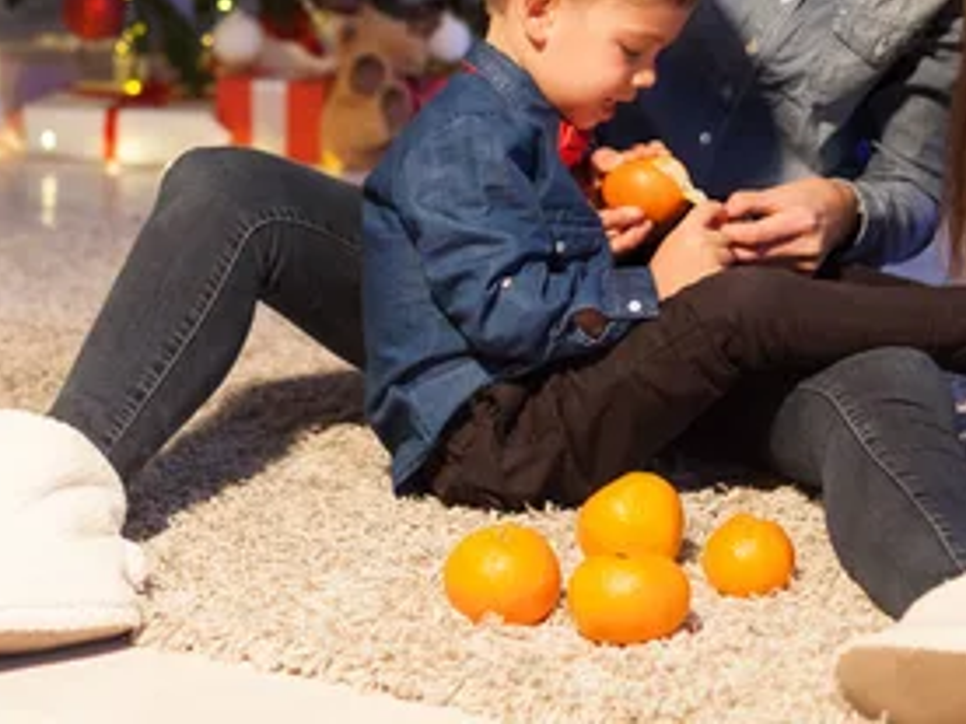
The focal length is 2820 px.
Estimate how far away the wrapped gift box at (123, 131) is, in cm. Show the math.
Endpoints: (18, 126), (229, 139)
True size ≈ 33.8 cm
Size in the image = √((229 - 18)² + (139 - 126)²) = 211 px
Distance from the camera = focal length × true size / size in the image = 2820 × 33.8 / 211 = 451.7 cm
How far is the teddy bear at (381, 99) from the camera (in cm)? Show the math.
Endpoints: (371, 6), (355, 175)
True size ≈ 26.6 cm
Size in the image = √((371 - 355)² + (175 - 6)²) = 170 px
Distance from the camera = focal length × true size / size in the image = 2820 × 26.6 / 170 = 441.2 cm
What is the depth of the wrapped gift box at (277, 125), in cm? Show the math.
Endpoints: (214, 115), (323, 115)
True size ≈ 17.2 cm
Size in the image = 323 - 214 = 109 px
Distance from the camera = focal length × true size / size in the image = 2820 × 17.2 / 109 = 445.0 cm
